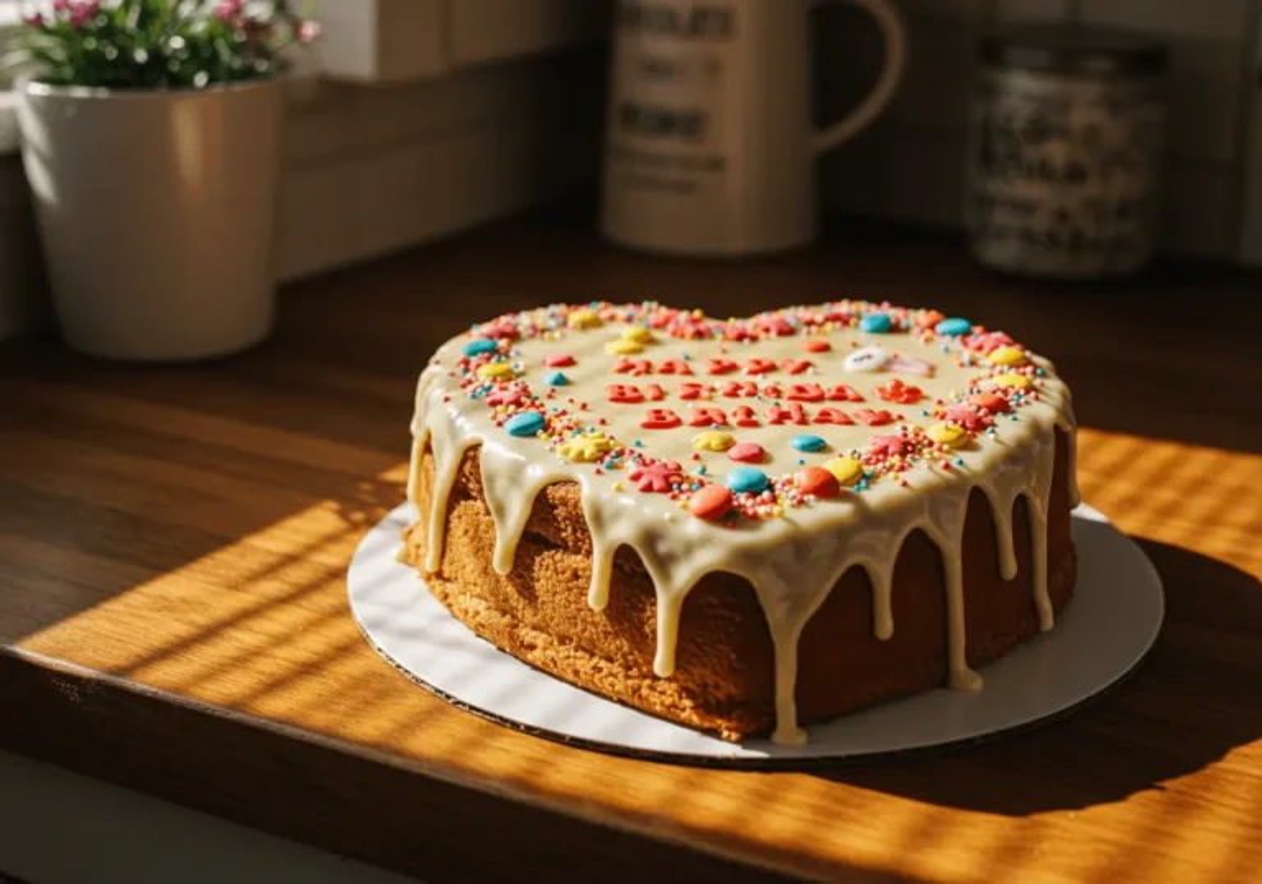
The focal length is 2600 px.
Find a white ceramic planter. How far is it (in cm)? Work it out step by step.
Pixel: (156, 216)
Endpoints: (120, 94), (199, 357)
Apparent size = sqrt((199 - 120)^2 + (357 - 94)^2) = 275 px
Real size: about 12.1 cm
Distance from the camera = focal length * real size / apparent size = 2600 * 12.1 / 275 = 114.4 cm
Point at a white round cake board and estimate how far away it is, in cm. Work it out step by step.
Pixel: (860, 735)
Endpoints: (393, 663), (1142, 656)
Apparent size = sqrt((1142 - 393)^2 + (663 - 656)^2) = 749 px
Real size: about 26.0 cm
Distance from the camera = focal length * real size / apparent size = 2600 * 26.0 / 749 = 90.3 cm
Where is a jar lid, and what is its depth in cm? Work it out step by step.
Pixel: (1077, 51)
Endpoints: (981, 45), (1169, 56)
Apparent size = sqrt((1169 - 981)^2 + (56 - 45)^2) = 188 px
Real size: about 9.4 cm
Distance from the camera = focal length * real size / apparent size = 2600 * 9.4 / 188 = 130.0 cm
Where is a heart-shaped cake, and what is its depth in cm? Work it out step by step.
Pixel: (745, 503)
Endpoints: (409, 488), (1065, 518)
Apparent size = sqrt((1065 - 409)^2 + (518 - 488)^2) = 657 px
Real size: about 22.6 cm
Distance from the camera = focal length * real size / apparent size = 2600 * 22.6 / 657 = 89.4 cm
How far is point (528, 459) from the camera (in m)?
0.891
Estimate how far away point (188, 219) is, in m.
1.143
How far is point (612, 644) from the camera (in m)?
0.880
